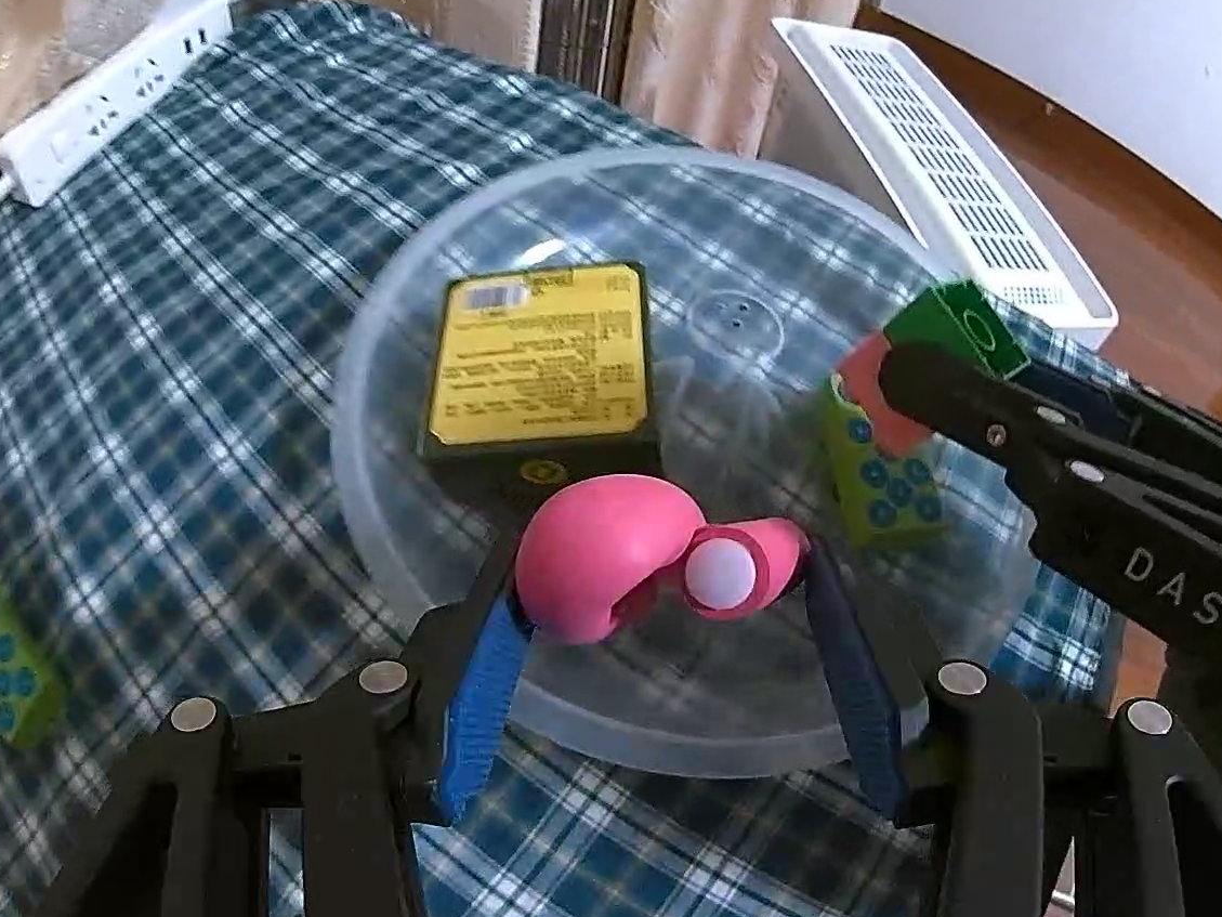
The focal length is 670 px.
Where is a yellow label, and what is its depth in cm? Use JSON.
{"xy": [537, 351], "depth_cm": 18.7}
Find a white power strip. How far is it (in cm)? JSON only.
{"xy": [134, 77], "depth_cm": 27.5}
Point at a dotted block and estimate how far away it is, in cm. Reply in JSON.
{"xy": [885, 498], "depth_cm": 20.0}
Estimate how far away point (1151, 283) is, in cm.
170.4
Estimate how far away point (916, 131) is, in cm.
64.8
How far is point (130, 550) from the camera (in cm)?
15.9
